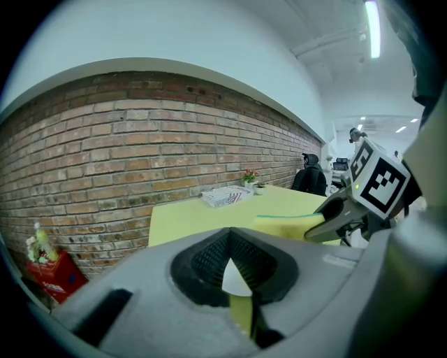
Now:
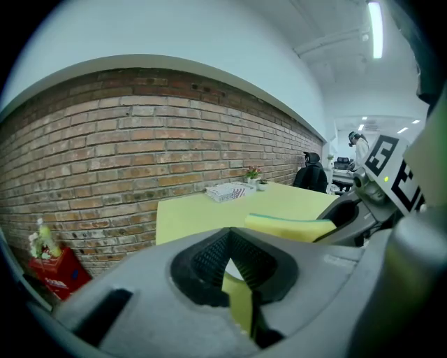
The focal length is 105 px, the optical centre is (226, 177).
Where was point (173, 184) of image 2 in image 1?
[168, 189]
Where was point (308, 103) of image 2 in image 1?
[306, 104]
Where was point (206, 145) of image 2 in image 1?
[201, 149]
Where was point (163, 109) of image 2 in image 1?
[157, 112]
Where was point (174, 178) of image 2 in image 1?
[169, 183]
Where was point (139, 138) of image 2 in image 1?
[133, 143]
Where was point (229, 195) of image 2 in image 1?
[225, 200]
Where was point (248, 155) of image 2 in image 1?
[245, 158]
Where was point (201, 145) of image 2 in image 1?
[196, 148]
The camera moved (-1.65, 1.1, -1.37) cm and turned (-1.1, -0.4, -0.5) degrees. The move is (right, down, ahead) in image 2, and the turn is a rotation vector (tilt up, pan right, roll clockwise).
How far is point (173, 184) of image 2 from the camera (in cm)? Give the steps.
Same point in image 1: (168, 189)
Lens distortion: small
Corrected for the turn = (168, 189) rotated by (1.1, 0.4, 0.5) degrees = (169, 186)
Shift in x = 169 - 173 = -4 px, too small to triangulate
Estimated depth ≈ 50.8 cm
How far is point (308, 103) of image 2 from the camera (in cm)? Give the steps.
Same point in image 1: (306, 104)
Lens distortion: too large to triangulate
Estimated depth ≈ 107.9 cm
